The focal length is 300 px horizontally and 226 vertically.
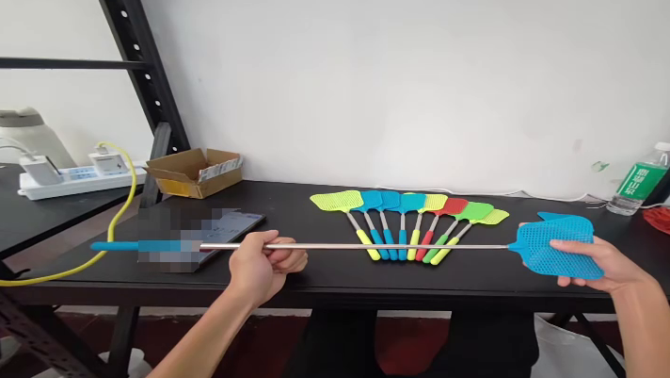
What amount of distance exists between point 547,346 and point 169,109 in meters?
1.439

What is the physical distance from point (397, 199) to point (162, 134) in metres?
0.496

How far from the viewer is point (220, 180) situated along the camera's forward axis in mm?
719

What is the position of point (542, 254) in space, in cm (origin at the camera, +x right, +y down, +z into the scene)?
(25.5, 10.8, 31.4)

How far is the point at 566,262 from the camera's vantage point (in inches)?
11.76

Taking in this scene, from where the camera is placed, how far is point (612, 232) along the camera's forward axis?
558mm

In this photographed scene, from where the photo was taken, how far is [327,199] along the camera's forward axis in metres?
0.662

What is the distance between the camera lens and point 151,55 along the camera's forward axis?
659 mm

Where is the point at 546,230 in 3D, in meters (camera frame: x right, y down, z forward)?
(0.271, 0.070, 0.329)

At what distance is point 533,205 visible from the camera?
2.045 ft

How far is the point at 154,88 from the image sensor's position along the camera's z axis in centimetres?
70.9

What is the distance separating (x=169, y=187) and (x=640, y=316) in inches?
31.44

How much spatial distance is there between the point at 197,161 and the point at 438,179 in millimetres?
533

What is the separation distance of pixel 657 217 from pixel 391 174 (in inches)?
24.64

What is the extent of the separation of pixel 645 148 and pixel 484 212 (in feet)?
1.522

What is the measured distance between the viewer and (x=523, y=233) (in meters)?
0.338

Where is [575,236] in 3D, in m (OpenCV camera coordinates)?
(0.302, 0.079, 0.311)

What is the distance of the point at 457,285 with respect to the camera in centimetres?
38.6
